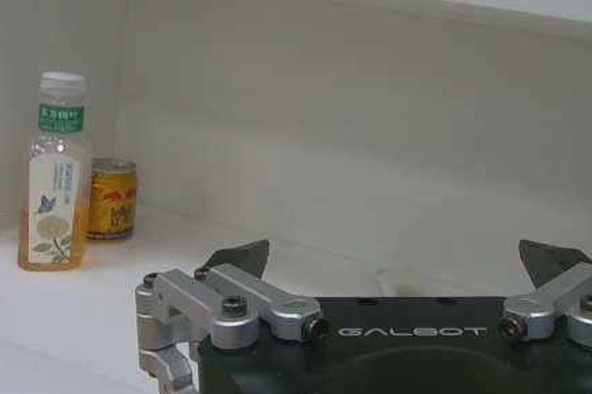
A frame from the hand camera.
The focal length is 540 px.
Q1. Before I go further, how long is the bottle?
A1. 20.5 cm

Q2. How far away from the viewer does the bottle sit?
A2. 53.4 cm

Q3. What is the depth value of the can?
A3. 62.2 cm

